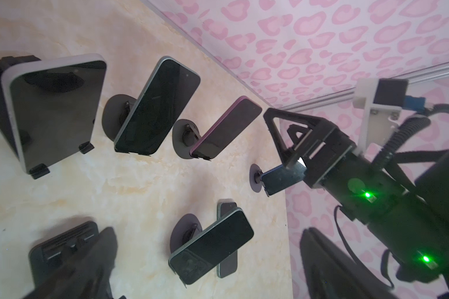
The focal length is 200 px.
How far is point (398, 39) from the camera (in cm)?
53.0
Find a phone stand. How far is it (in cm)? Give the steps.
Position in the image: (120, 104)
Endpoints: (104, 132), (125, 94)
Apparent span = sqrt((125 - 104)^2 + (132 - 94)^2) = 43 px
Real span ≈ 7.0 cm
Depth = focal length * real span / apparent span = 200 * 7.0 / 43 = 32.6 cm
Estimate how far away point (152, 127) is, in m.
0.291
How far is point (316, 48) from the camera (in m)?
0.568
